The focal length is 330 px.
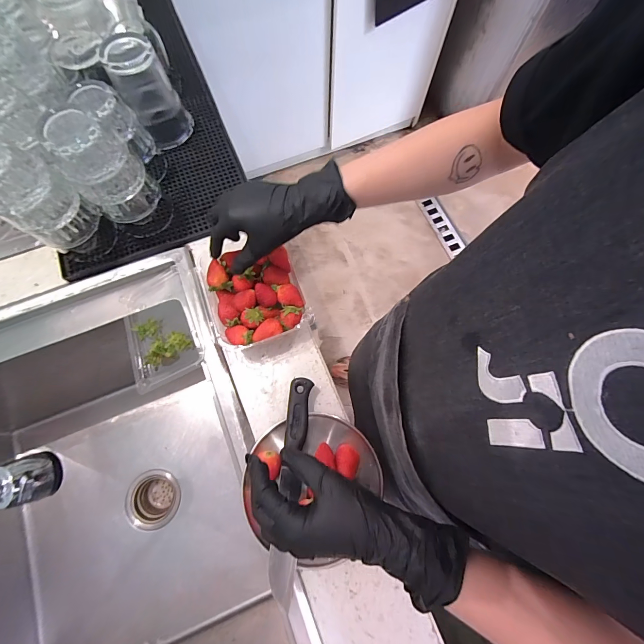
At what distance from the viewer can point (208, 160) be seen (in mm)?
531

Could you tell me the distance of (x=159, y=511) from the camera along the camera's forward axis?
67.7 centimetres

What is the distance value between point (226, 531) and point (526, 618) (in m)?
0.56

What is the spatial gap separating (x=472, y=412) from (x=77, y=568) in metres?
0.78

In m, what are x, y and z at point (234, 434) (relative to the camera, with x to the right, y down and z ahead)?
(-0.110, 0.142, 0.413)

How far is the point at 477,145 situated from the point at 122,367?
0.66m

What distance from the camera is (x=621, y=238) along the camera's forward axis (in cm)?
15.8

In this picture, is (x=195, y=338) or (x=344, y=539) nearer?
(x=344, y=539)

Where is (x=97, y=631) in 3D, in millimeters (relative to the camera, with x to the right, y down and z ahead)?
(-402, 555, 588)

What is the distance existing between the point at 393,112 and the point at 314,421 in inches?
54.05

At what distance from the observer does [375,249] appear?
1328 millimetres

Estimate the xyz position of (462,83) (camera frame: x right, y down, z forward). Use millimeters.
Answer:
(531, -903, 1245)

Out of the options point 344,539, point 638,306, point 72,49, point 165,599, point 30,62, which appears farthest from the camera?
point 165,599

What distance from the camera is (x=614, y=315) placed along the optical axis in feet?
0.52

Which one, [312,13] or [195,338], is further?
[312,13]

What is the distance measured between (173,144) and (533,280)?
562mm

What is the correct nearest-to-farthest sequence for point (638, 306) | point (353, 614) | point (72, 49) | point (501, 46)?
point (638, 306) < point (353, 614) < point (72, 49) < point (501, 46)

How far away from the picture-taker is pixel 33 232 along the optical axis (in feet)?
1.31

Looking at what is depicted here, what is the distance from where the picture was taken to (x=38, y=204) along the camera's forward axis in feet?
1.22

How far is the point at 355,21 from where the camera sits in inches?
39.06

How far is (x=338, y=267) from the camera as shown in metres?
1.32

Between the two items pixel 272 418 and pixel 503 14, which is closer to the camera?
pixel 272 418

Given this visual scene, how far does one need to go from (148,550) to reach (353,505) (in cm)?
59.1
